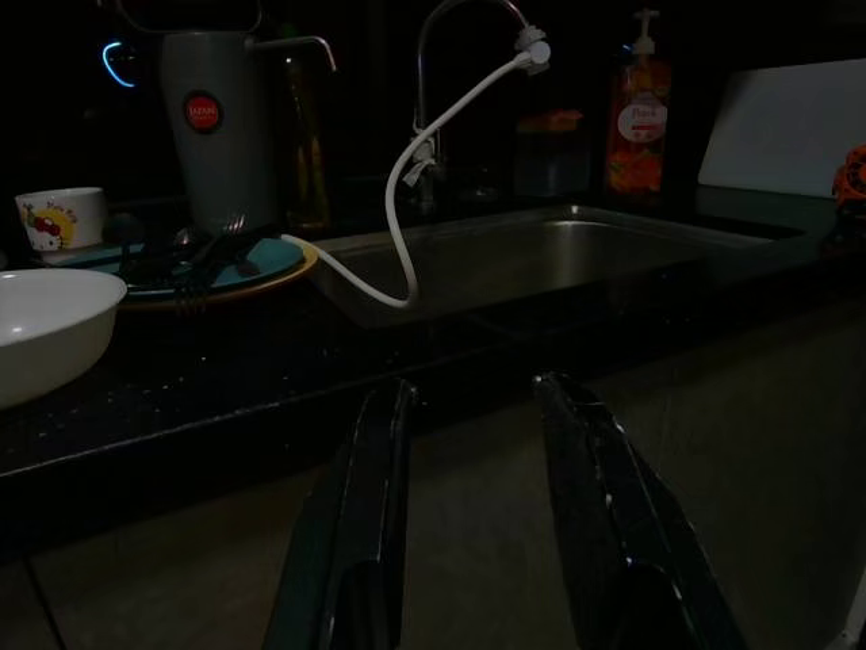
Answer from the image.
Question: 19 millimetres of clearance, enough for the red round label?
Answer: no

Question: Depth to the red round label, please.
Answer: 618 millimetres

